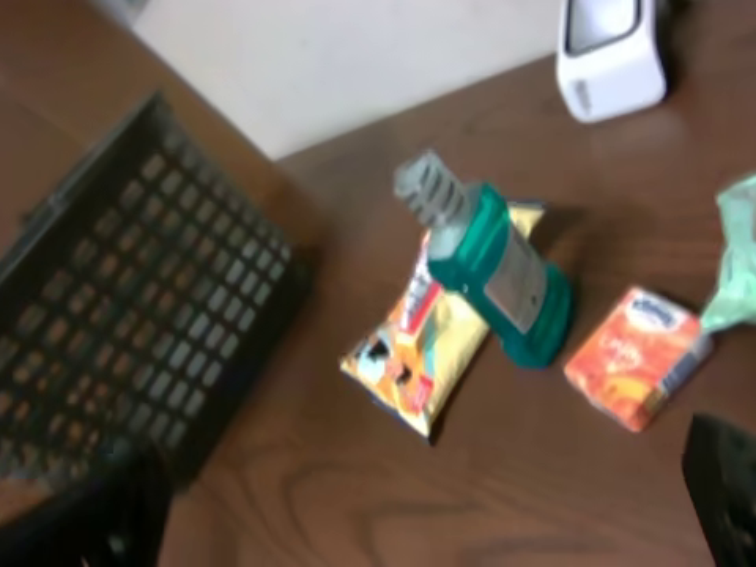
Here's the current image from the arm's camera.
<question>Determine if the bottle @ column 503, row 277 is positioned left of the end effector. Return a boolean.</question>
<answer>false</answer>
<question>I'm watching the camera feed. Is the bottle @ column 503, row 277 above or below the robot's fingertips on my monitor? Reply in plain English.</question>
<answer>In the image, the bottle @ column 503, row 277 is above the robot's fingertips.</answer>
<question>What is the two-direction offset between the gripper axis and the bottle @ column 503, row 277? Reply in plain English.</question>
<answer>Aligning the claw with the bottle @ column 503, row 277 in the tool frame takes 5.6 centimetres to the right and 6.0 centimetres down.</answer>
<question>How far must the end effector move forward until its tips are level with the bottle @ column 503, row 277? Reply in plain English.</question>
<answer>In the pointing direction, the distance still to close between the jaws and the bottle @ column 503, row 277 is 22.2 centimetres.</answer>
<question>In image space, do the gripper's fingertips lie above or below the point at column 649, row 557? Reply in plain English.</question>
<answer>In the image, the gripper's fingertips are above the point at column 649, row 557.</answer>
